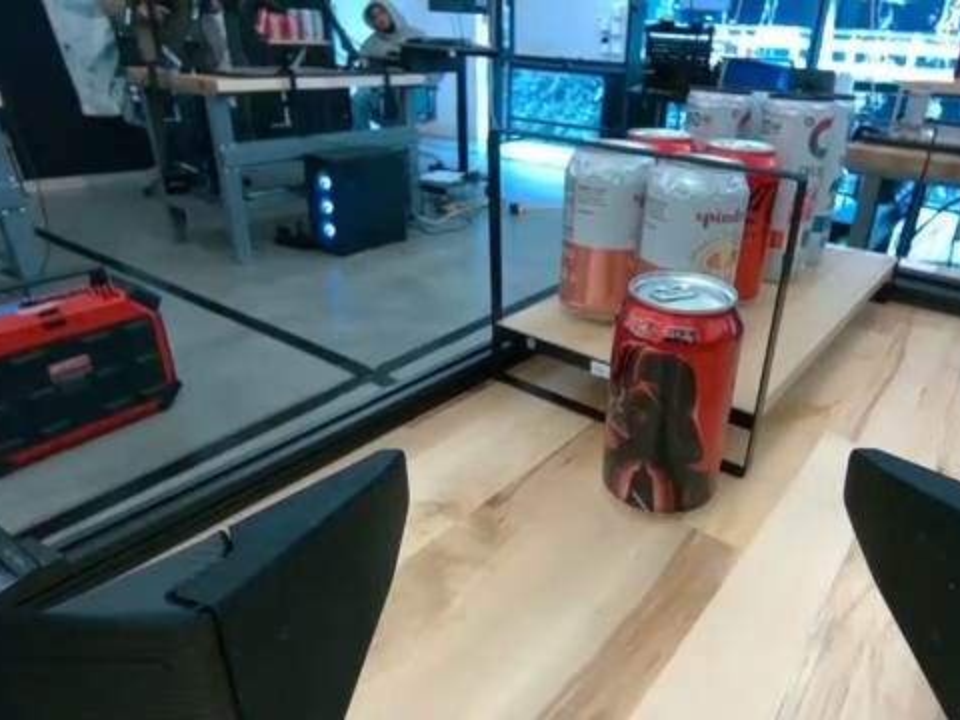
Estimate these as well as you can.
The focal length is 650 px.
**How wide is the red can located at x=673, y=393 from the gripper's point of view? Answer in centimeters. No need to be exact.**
About 6 cm

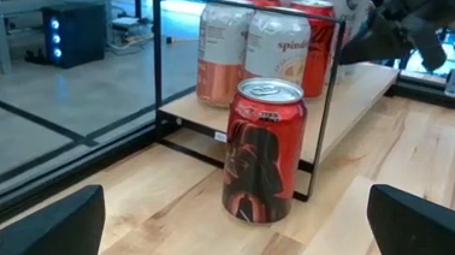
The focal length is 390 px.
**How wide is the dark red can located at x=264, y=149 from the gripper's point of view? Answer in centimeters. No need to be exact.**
About 6 cm

